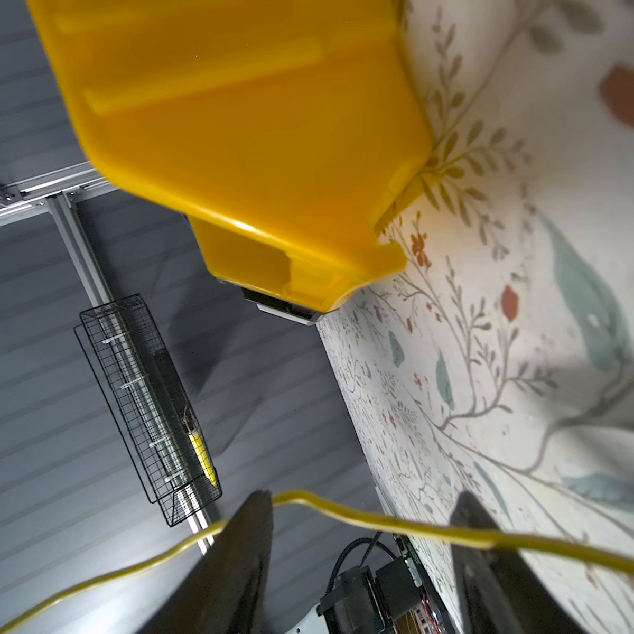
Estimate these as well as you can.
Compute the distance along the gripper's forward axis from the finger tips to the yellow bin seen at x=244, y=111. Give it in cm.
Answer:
approximately 2.6 centimetres
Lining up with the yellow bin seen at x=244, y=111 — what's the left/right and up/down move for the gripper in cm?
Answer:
2.4 centimetres left and 8.9 centimetres up
